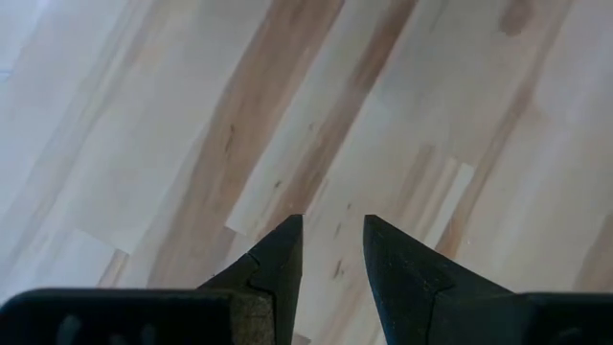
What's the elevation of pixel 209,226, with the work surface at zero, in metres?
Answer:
0.000 m.
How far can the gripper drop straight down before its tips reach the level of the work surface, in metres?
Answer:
0.099 m.
